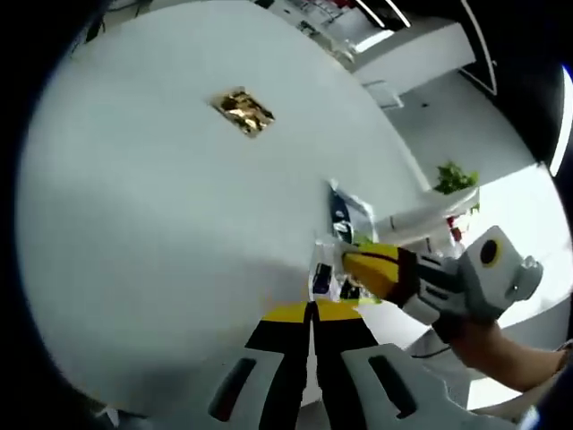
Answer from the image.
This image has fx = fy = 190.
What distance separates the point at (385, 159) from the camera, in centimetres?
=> It's roughly 53 cm from the lens.
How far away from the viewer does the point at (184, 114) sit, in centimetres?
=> 13 cm from the camera.
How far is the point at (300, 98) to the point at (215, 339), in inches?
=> Approximately 14 in.
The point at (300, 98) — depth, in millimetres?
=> 281 mm or so.
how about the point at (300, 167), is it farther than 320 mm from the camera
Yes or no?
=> No.
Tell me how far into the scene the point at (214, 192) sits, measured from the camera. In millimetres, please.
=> About 135 mm from the camera.
